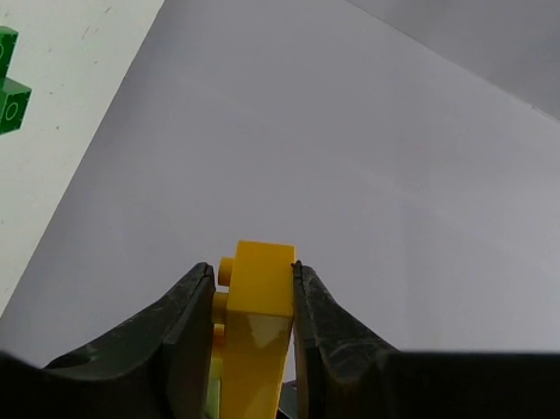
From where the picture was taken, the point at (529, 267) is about 81 centimetres away.
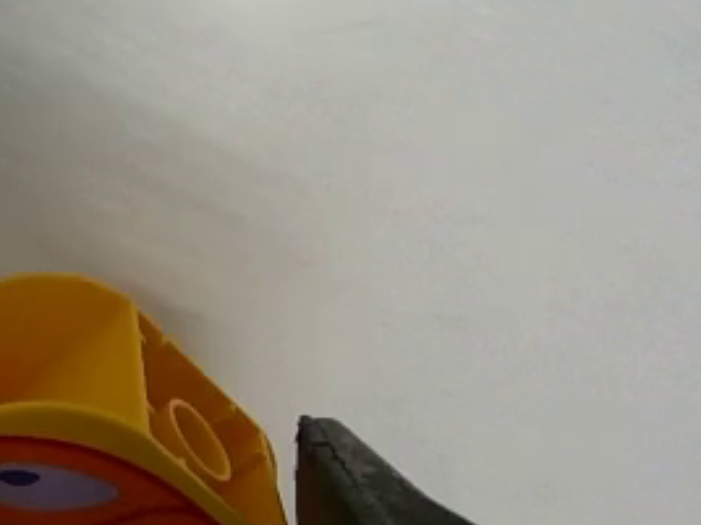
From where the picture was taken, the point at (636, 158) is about 19 centimetres away.
